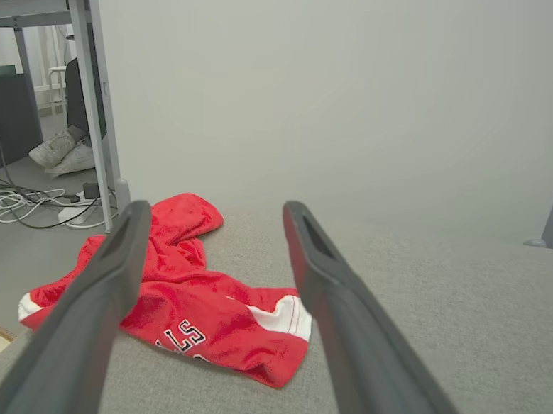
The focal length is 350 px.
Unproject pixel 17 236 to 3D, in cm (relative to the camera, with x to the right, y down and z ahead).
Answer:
(-88.4, 10.6, 107.8)

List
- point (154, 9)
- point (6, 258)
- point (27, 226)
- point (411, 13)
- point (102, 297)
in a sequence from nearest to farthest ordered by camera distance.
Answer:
point (102, 297) → point (411, 13) → point (154, 9) → point (6, 258) → point (27, 226)

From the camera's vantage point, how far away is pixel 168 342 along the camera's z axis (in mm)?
260

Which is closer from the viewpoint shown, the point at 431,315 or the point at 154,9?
the point at 431,315

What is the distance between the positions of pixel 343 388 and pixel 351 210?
0.746 metres

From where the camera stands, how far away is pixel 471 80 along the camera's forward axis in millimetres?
638

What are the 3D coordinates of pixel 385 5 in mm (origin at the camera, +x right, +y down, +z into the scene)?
(193, -357, 620)

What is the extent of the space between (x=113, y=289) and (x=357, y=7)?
0.700 meters

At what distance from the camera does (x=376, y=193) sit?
766mm

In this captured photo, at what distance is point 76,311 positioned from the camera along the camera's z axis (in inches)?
2.49

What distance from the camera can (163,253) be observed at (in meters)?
0.346

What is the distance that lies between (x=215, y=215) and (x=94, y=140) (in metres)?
0.742

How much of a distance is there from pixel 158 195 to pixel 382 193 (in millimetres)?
570

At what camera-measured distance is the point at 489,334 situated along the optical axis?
0.303m

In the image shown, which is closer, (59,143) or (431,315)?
(431,315)

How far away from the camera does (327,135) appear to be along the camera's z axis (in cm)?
74.3

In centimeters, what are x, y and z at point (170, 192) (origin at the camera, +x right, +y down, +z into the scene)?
(-28.9, -3.8, 91.5)

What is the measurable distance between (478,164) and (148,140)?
0.735 m

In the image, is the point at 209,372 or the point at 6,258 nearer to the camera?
the point at 209,372

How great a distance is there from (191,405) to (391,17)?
666 millimetres

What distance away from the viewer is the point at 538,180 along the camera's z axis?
2.226ft

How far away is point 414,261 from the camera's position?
40.2cm

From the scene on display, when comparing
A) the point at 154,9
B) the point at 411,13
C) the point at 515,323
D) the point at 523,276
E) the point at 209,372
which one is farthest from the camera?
the point at 154,9
